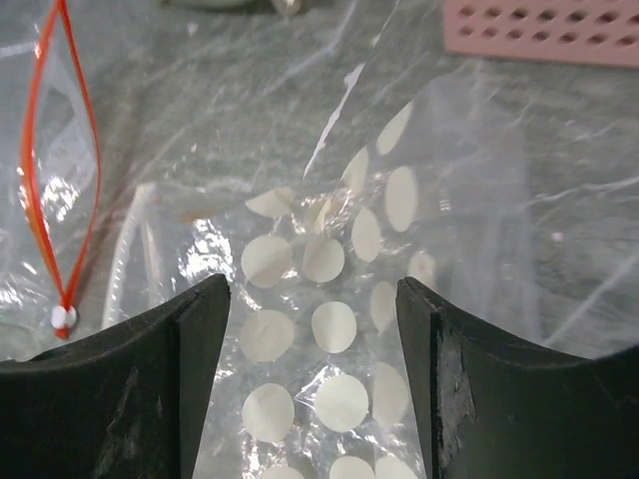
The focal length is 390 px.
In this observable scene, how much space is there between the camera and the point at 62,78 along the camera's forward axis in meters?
0.391

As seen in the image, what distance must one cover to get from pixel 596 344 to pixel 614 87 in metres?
0.157

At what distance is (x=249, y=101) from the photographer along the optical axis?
314 millimetres

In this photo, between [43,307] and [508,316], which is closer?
[508,316]

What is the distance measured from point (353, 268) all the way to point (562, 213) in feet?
0.407

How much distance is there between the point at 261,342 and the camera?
24.3cm

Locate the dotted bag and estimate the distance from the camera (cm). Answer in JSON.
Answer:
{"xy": [328, 328], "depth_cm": 23.4}

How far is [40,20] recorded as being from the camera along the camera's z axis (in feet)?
1.440

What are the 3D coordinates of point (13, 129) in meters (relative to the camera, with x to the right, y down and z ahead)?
(-0.310, -0.106, 0.383)

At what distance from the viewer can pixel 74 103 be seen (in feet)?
1.220

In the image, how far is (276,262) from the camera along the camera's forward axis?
259 mm

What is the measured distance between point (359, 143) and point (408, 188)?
1.96 inches

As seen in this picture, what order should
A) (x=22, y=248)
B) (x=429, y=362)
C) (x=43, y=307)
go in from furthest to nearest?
(x=22, y=248) → (x=43, y=307) → (x=429, y=362)

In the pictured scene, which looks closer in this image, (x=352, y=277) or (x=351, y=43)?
(x=352, y=277)

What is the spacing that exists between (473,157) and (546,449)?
21.3cm

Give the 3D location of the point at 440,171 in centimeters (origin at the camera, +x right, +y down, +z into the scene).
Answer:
(7.2, -4.2, 25.0)

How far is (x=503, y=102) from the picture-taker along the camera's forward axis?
0.254 m

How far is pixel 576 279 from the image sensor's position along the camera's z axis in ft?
0.683
